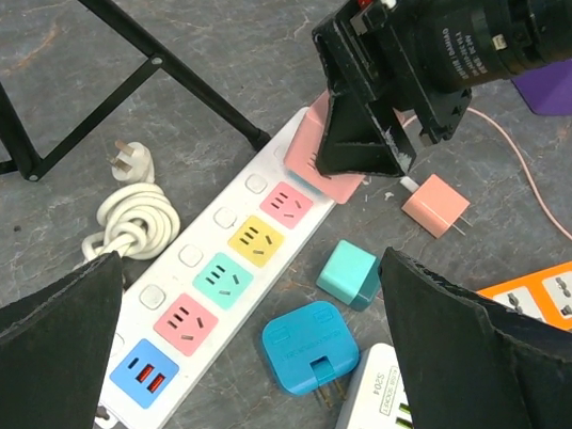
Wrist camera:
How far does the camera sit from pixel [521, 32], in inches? Roughly 8.5 inches from the viewpoint.
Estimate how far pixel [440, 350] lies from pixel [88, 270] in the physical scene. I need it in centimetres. Looks like 8.8 centimetres.
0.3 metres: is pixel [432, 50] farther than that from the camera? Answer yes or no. No.
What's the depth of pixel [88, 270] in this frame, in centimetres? I'd estimate 11.8 centimetres.
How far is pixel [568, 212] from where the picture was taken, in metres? 0.466 metres from the camera.
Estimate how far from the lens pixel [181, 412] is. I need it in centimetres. The depth is 32.2 centimetres.
